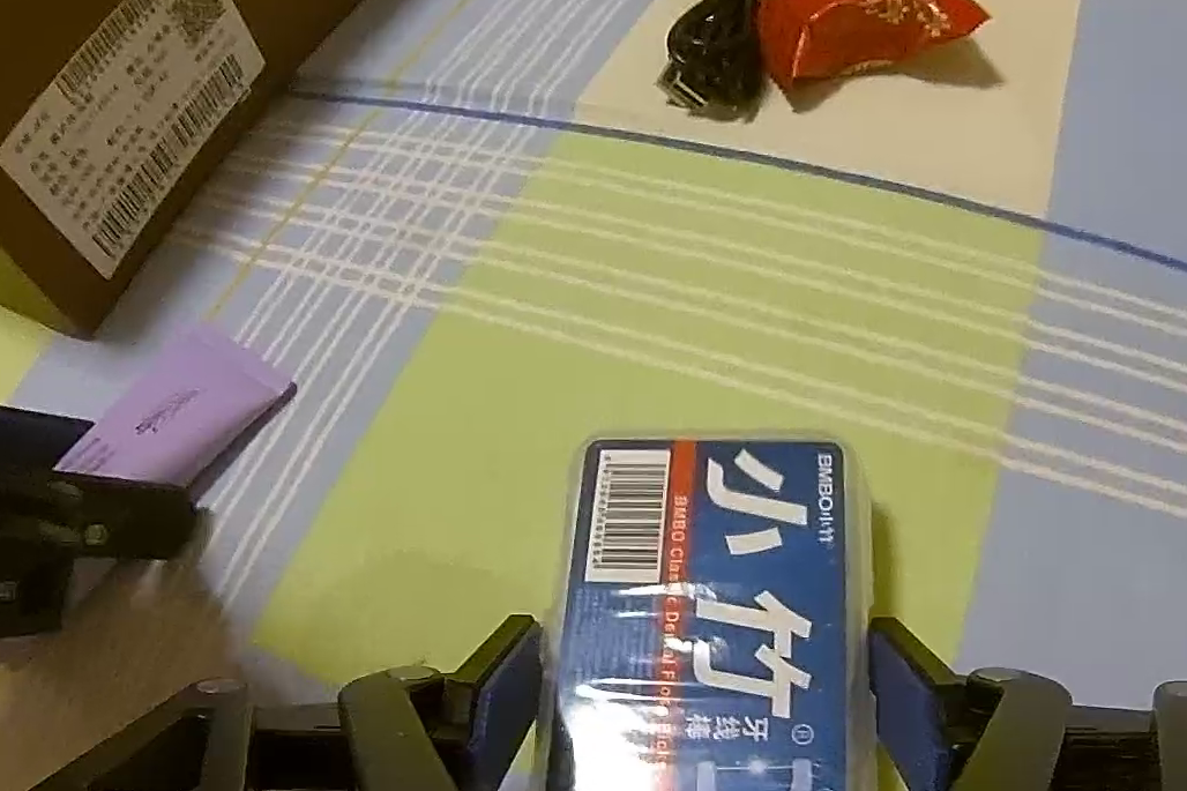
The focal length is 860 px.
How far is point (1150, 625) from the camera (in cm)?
16.7
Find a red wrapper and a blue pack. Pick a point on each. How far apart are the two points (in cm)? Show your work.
Red wrapper: at (879, 12), depth: about 23.7 cm
Blue pack: at (706, 726), depth: about 12.0 cm
Offset in the image plane: about 17.7 cm
Depth offset = 23.7 - 12.0 = 11.7 cm
Distance = sqrt(offset in the image plane^2 + depth offset^2) = sqrt(17.7^2 + 11.7^2) = 21.2 cm
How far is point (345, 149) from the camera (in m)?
0.264
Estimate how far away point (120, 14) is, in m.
0.200
